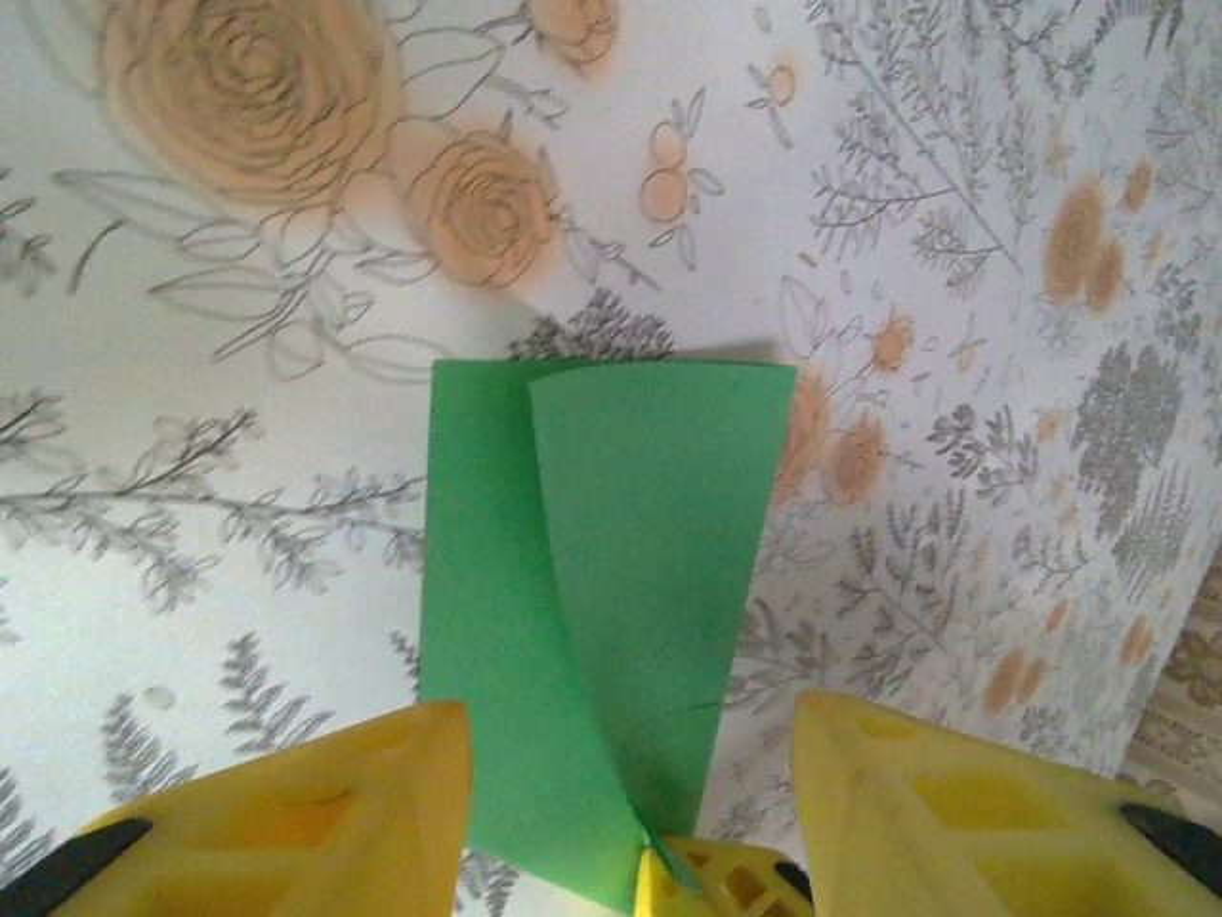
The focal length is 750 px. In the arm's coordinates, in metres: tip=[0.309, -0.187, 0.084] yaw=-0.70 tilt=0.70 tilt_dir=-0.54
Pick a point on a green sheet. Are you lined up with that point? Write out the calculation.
Green sheet: pixel (558, 702)
Going straight down, the gripper lands at: (399, 547)
Gap right in the image ≈ 0.034 m
Gap up in the image ≈ -0.053 m
Image right, in the arm's axes = (cos(yaw), sin(yaw)) = (cos(-0.70), sin(-0.70)) = (0.765, -0.644)
Image up, in the arm's axes = (-sin(yaw), cos(yaw)) = (0.644, 0.765)
Move = gap right × image right + gap up × image up = 0.034 × (0.765, -0.644) + (-0.053) × (0.644, 0.765) = (-0.008, -0.062) m
Target = tip + move = (0.309, -0.187) + (-0.008, -0.062) = (0.301, -0.249) m
Length of the move = √((-0.008)² + (-0.062)²) = 0.063 m
Lined up (within 0.02 m)? 0.063 ≥ 0.02, so no
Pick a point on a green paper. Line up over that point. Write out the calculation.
Green paper: pixel (659, 453)
Going straight down, the gripper lands at: (399, 547)
Gap right in the image ≈ 0.064 m
Gap up in the image ≈ 0.006 m
Image right, in the arm's axes = (cos(yaw), sin(yaw)) = (cos(-0.70), sin(-0.70)) = (0.765, -0.644)
Image up, in the arm's axes = (-sin(yaw), cos(yaw)) = (0.644, 0.765)
Move = gap right × image right + gap up × image up = 0.064 × (0.765, -0.644) + 0.006 × (0.644, 0.765) = (0.053, -0.037) m
Target = tip + move = (0.309, -0.187) + (0.053, -0.037) = (0.362, -0.224) m
Length of the move = √(0.053² + (-0.037)²) = 0.065 m
Lined up to begin with (within 0.02 m)? 0.065 ≥ 0.02, so no
